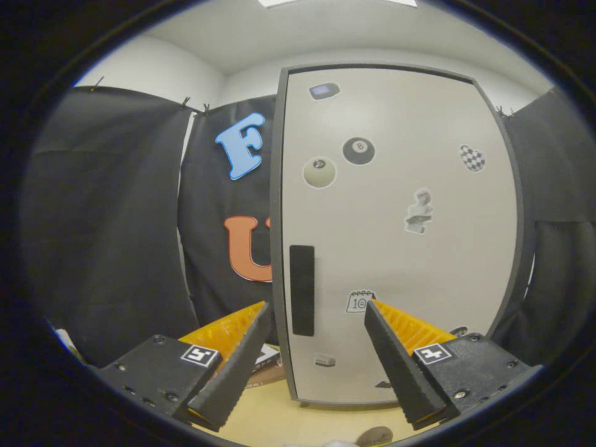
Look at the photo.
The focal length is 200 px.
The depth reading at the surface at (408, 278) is 9.0in.
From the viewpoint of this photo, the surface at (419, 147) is 8.7in away.
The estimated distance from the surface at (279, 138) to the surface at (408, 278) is 11.5in.
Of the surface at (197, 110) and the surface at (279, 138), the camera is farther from the surface at (197, 110).
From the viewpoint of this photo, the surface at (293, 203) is 10.7in away.
